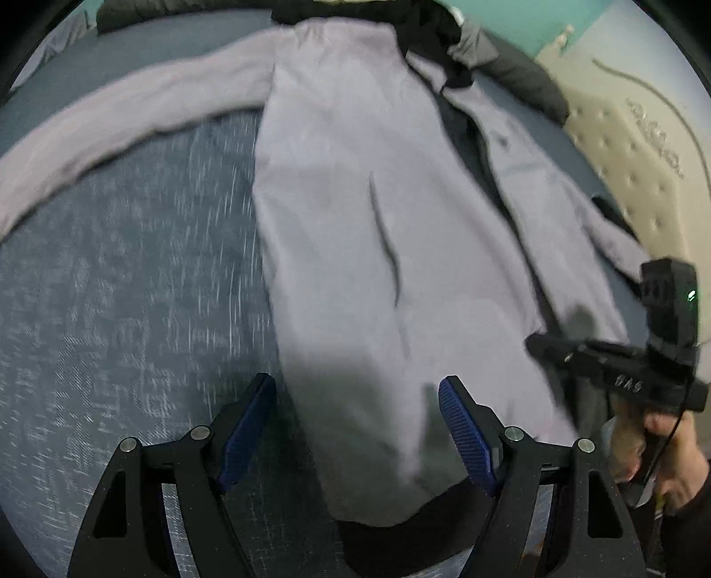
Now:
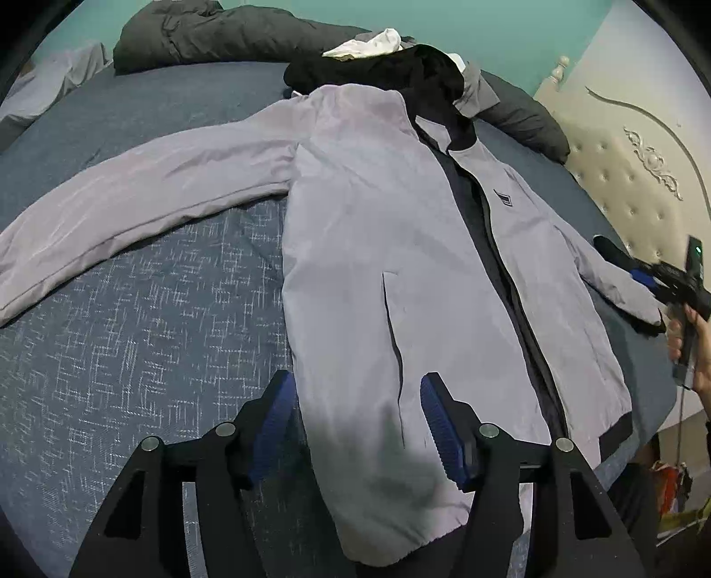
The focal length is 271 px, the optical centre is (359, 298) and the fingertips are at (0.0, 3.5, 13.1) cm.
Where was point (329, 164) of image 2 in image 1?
[311, 84]
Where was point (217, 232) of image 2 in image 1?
[186, 144]
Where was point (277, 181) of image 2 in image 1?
[254, 95]
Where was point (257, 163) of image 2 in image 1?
[232, 81]
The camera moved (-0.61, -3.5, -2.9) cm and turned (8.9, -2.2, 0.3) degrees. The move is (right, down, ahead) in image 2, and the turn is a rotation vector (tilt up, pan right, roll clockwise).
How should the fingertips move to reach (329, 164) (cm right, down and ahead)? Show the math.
Same point in image 1: (311, 84)
Lens distortion: too large to triangulate
Depth ≈ 26.1 cm
Right of the camera ≈ -3.1 cm
Down from the camera ≈ -14.2 cm
Offset = (right, down, depth) - fingertips = (-3.1, -14.2, 26.1) - (0.0, 3.5, 13.1) = (-3.1, -17.7, 13.0) cm
Would closing now pinch that exact spot? no
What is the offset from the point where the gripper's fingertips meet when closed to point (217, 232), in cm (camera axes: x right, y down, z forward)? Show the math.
Same point in image 1: (186, 144)
Lens distortion: too large to triangulate
Depth ≈ 20.3 cm
Right of the camera ≈ -12.1 cm
Down from the camera ≈ -5.6 cm
Offset = (right, down, depth) - fingertips = (-12.1, -5.6, 20.3) - (0.0, 3.5, 13.1) = (-12.1, -9.1, 7.2) cm
Would closing now pinch that exact spot? no
